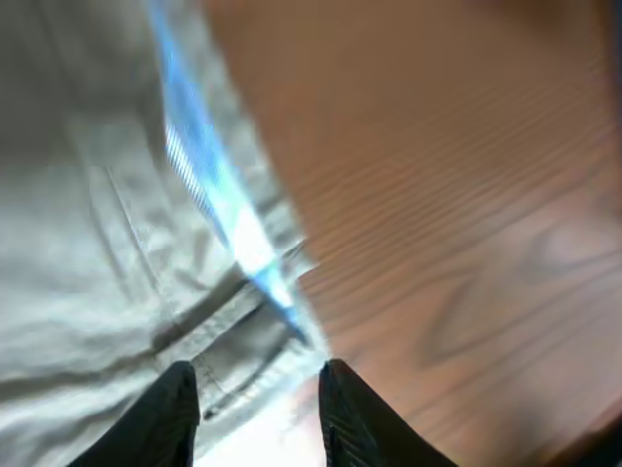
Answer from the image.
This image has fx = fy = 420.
Q1. Do you need to move left to be aligned with the cloth near (40, 276)? Return JSON.
A1. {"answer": true}

Q2. what depth is the cloth near (40, 276) at
(Unit: inches) Return JSON.
A2. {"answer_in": 6.7}

